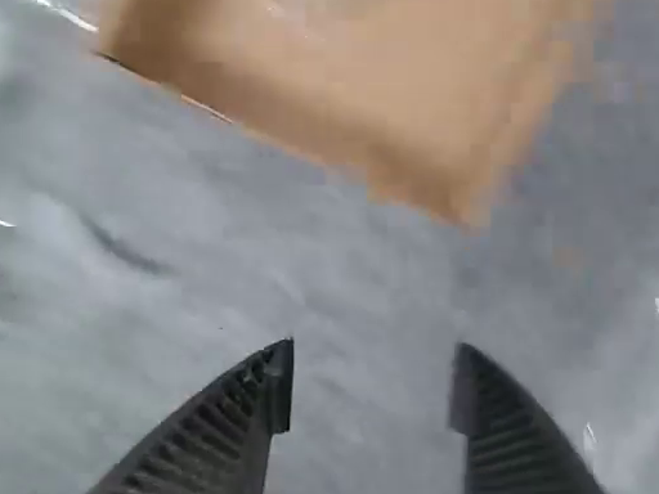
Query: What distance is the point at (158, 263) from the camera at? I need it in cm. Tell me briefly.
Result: The point at (158, 263) sits 26 cm from the camera.
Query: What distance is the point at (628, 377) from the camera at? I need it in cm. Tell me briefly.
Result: The point at (628, 377) sits 28 cm from the camera.
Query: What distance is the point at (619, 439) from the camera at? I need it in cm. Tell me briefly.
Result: The point at (619, 439) sits 28 cm from the camera.
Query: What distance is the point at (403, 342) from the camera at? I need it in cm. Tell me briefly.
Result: The point at (403, 342) sits 27 cm from the camera.
